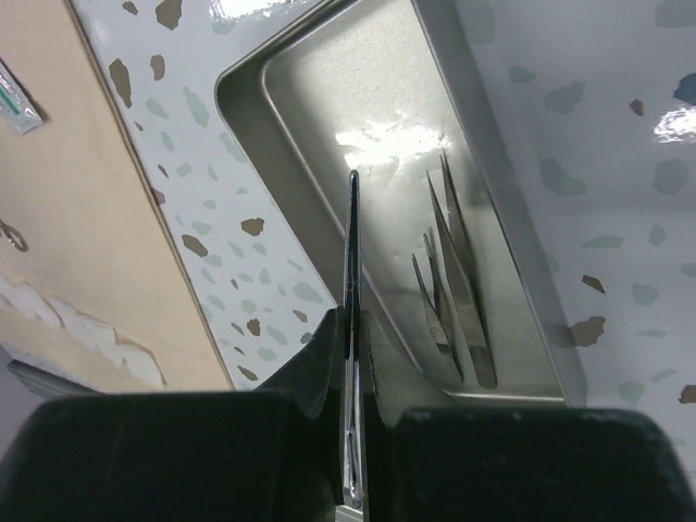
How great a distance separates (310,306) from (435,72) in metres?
0.154

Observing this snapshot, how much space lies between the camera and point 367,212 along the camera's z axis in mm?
196

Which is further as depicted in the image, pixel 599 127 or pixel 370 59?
pixel 370 59

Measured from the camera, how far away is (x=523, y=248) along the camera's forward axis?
0.171 metres

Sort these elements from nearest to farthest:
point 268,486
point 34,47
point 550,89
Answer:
point 268,486 < point 550,89 < point 34,47

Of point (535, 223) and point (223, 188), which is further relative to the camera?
point (223, 188)

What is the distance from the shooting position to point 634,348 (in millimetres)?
174

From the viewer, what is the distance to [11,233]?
40.4 centimetres

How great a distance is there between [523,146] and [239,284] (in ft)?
0.643

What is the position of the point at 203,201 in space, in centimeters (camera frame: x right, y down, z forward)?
(-8.8, -3.8, 24.7)

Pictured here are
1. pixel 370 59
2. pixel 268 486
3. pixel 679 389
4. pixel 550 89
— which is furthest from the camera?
pixel 679 389

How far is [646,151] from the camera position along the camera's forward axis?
13.2 centimetres

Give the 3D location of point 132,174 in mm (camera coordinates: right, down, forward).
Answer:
(-136, -56, 257)

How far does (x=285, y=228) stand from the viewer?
0.751 ft

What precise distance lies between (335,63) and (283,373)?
12.2 centimetres

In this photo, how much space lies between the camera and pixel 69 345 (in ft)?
1.726

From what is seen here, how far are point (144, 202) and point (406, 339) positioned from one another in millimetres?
184

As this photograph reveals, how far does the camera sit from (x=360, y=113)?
6.63 inches

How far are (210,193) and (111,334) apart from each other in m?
0.277

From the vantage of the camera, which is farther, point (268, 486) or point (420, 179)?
point (420, 179)

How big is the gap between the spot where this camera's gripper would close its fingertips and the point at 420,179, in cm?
6.5

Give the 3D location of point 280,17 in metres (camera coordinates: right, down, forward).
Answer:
(-0.029, -0.095, 0.161)

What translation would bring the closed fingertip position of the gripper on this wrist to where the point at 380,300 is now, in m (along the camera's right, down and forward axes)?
(0.014, -0.001, 0.076)

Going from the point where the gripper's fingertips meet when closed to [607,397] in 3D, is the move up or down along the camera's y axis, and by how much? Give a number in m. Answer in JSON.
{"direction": "down", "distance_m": 0.042}

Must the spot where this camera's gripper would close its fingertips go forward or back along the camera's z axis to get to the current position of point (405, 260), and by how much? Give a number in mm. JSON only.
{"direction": "forward", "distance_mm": 53}

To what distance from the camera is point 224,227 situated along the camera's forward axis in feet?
0.828
